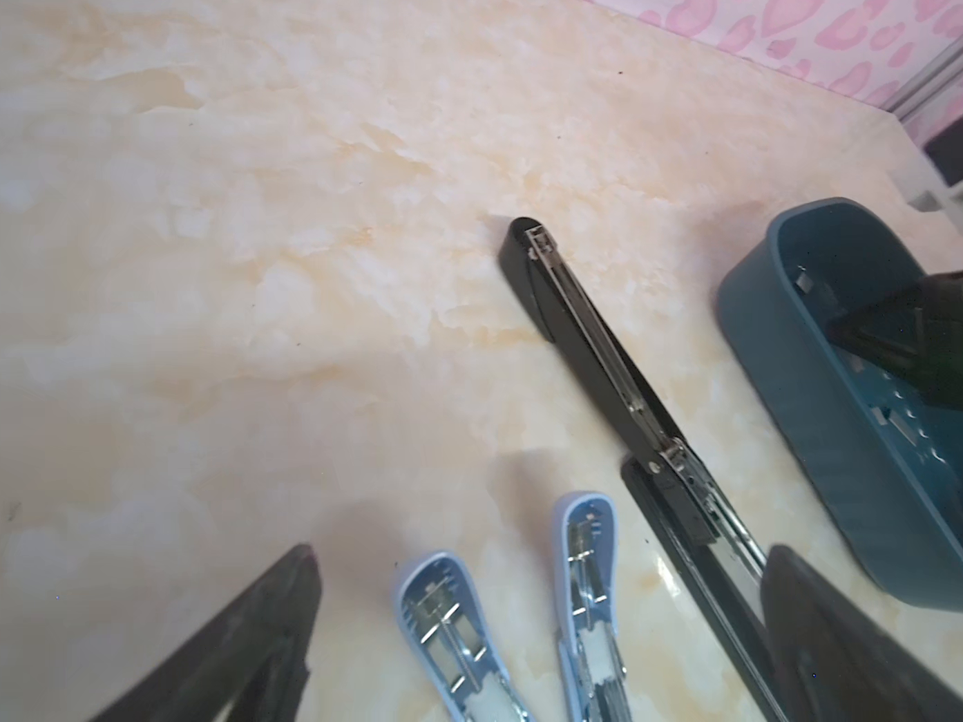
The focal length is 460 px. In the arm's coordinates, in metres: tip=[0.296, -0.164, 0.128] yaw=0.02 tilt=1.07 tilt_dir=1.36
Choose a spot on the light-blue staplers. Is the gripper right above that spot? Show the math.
Light-blue staplers: at (454, 617)
Where the gripper would land: (433, 592)
Gap right in the picture ≈ 0.011 m
Gap up in the picture ≈ -0.006 m
Picture right, in the arm's axes = (cos(yaw), sin(yaw)) = (cos(0.02), sin(0.02)) = (1.000, 0.020)
Picture up, in the arm's axes = (-sin(yaw), cos(yaw)) = (-0.020, 1.000)
Move = gap right × picture right + gap up × picture up = 0.011 × (1.000, 0.020) + (-0.006) × (-0.020, 1.000) = (0.011, -0.006) m
New position = tip + move = (0.296, -0.164) + (0.011, -0.006) = (0.307, -0.170) m
Distance to move = √(0.011² + (-0.006)²) = 0.013 m
Lined up (within 0.02 m)? 0.013 < 0.02, so yes
